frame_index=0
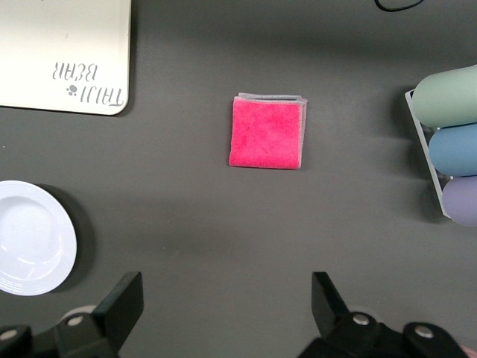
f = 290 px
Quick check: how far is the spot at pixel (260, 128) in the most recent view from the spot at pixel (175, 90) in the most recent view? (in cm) 16.2cm
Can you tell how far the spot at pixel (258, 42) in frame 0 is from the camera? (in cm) 47.4cm
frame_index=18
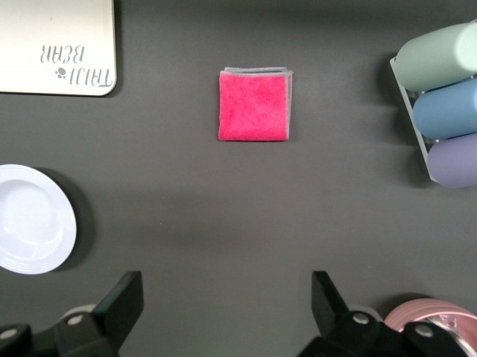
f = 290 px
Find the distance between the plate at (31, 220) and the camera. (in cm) 56.3cm
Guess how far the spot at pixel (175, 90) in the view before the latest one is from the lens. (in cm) 49.5cm
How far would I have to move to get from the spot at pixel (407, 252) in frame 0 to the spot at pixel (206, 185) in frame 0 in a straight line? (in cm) 37.2cm
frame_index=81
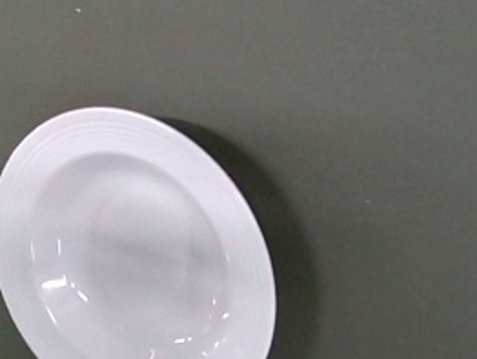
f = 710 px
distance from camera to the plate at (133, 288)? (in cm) 48.0cm
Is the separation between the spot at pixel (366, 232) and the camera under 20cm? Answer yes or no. no
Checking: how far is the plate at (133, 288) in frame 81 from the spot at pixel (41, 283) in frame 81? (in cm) 7.0cm
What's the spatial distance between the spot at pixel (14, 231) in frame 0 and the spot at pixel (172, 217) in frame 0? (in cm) 30.7cm
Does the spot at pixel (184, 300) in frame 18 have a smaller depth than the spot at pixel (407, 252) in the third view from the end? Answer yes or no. no
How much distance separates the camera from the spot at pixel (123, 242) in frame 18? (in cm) 56.9cm
